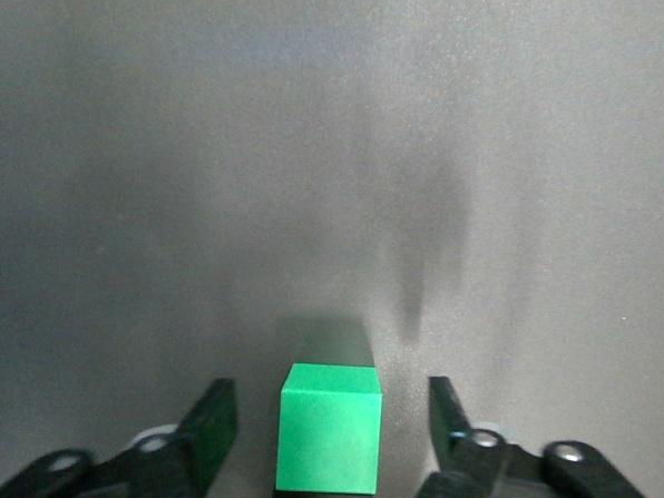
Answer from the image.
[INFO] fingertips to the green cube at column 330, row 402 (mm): 37
